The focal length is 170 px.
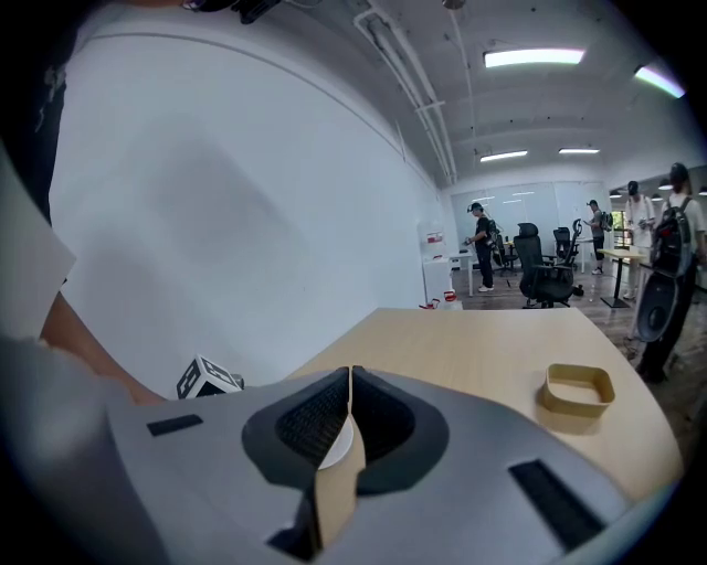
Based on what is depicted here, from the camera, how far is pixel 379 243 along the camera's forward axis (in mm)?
1027

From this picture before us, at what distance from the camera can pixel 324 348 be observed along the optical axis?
627 mm

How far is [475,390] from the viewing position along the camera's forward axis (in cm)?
29.0

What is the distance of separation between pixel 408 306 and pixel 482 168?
4566 mm

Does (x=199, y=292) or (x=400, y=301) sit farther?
(x=400, y=301)

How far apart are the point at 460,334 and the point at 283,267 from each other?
0.646 metres

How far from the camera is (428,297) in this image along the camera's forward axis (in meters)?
1.831

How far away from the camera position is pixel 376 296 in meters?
0.961

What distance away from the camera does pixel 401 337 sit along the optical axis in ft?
1.987

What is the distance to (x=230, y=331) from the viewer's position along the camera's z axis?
37.0cm

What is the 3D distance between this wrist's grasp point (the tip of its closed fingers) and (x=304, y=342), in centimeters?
50.6

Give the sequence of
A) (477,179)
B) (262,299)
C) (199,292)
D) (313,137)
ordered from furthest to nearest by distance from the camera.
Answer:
(477,179) > (313,137) > (262,299) > (199,292)

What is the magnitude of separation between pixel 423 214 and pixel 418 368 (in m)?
2.147

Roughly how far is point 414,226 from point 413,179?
767 mm

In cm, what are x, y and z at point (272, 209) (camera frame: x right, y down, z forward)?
(-26.2, -23.9, 48.0)

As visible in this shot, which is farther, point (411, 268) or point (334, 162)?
point (411, 268)

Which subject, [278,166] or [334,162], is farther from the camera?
[334,162]

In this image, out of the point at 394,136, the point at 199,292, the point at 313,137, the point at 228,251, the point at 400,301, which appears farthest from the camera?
the point at 394,136

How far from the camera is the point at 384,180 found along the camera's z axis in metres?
1.172

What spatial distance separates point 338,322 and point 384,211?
858mm

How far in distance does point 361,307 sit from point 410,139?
2793mm

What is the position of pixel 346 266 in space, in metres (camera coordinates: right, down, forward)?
(-0.035, -0.077, 0.763)

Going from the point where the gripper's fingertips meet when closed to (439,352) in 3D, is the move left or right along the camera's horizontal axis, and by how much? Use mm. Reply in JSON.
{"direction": "right", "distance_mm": 269}

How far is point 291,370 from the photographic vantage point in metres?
0.501

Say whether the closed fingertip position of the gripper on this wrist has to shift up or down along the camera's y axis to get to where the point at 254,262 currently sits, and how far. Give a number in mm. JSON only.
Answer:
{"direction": "up", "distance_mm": 114}

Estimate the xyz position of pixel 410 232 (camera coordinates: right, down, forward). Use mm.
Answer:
(549, -497, 1542)

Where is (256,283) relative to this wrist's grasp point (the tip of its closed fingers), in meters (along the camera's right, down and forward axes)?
(-0.272, -0.053, 0.334)
